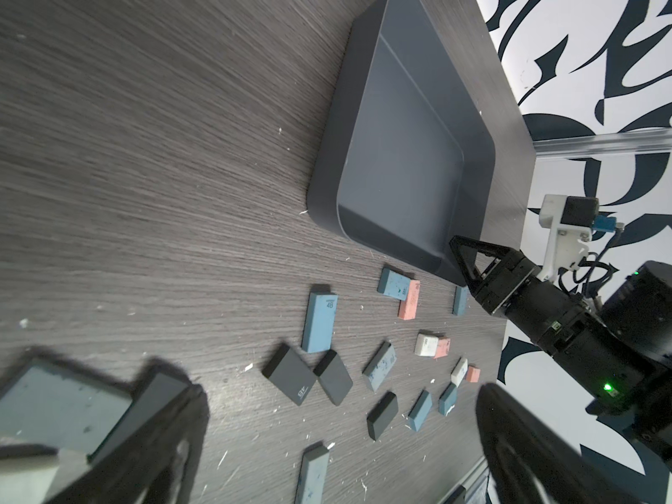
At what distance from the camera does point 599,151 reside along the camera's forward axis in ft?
2.243

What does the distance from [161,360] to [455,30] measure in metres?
0.442

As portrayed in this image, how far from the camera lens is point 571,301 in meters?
0.267

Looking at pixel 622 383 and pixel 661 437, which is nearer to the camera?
pixel 661 437

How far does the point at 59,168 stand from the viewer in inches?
4.69

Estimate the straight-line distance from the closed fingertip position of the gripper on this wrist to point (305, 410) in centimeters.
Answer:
16.9

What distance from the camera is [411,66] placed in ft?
0.889

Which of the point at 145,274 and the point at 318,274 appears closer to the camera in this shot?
the point at 145,274

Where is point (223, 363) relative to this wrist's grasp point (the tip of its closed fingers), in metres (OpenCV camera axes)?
(-0.073, 0.020, 0.088)

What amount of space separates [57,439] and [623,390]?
36.8 centimetres

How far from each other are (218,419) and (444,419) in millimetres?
421

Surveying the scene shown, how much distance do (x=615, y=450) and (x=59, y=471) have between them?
902 mm

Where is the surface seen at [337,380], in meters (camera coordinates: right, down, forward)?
(0.001, 0.106, 0.253)

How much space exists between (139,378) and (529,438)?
174mm

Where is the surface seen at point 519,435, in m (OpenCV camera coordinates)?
(0.048, 0.044, 0.074)

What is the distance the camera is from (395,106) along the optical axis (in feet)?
0.890

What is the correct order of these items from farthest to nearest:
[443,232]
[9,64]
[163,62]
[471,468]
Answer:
[471,468]
[443,232]
[163,62]
[9,64]

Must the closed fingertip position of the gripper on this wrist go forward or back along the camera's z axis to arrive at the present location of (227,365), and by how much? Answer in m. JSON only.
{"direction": "forward", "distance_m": 0.090}

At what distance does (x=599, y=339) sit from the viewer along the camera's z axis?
242 millimetres

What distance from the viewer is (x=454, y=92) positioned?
0.293 meters

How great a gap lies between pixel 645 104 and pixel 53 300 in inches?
35.80

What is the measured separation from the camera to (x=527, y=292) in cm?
28.3

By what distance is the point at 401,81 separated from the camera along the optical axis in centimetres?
27.4

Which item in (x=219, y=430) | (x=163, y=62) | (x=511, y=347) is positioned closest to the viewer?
(x=163, y=62)

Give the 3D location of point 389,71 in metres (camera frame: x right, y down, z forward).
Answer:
(0.051, -0.160, 0.260)

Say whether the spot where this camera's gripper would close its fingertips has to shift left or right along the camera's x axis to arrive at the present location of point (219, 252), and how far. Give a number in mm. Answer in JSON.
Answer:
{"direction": "left", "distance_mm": 72}

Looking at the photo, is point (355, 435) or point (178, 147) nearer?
point (178, 147)
